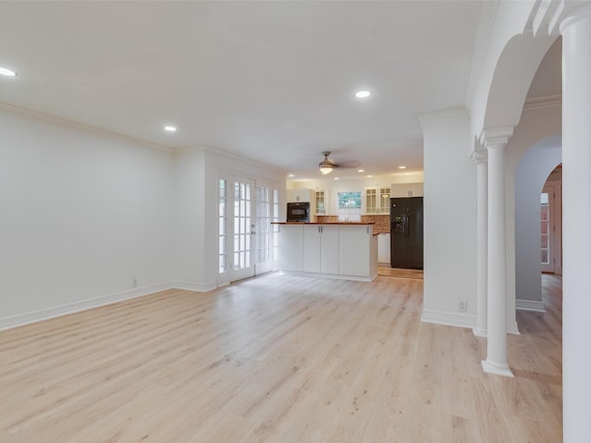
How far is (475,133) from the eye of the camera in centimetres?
279

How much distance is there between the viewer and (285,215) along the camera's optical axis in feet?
24.7

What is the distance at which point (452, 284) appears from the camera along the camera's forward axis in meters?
3.50

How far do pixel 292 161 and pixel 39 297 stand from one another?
183 inches

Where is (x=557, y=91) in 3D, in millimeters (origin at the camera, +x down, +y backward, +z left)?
(-1264, -2987, -2549)

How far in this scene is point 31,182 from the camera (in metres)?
3.58

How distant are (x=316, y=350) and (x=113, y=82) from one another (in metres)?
3.06

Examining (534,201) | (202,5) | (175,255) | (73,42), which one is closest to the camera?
(202,5)

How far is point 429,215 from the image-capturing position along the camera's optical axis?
3607 millimetres

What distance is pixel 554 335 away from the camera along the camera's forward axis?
10.3 ft

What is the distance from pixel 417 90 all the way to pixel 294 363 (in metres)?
2.74

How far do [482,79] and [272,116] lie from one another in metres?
2.19

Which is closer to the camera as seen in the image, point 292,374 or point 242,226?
point 292,374

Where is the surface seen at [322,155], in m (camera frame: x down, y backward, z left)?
(-1.27, -5.85, -0.51)

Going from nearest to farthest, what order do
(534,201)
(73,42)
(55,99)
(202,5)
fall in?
1. (202,5)
2. (73,42)
3. (55,99)
4. (534,201)

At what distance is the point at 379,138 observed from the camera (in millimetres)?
4678

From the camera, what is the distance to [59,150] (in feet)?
12.6

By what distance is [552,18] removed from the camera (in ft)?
3.42

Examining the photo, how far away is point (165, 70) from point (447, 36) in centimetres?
217

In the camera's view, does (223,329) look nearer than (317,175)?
Yes

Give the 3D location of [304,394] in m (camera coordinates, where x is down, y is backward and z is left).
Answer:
(1.19, -2.10, -0.06)

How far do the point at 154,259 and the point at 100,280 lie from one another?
0.91m

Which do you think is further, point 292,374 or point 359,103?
point 359,103
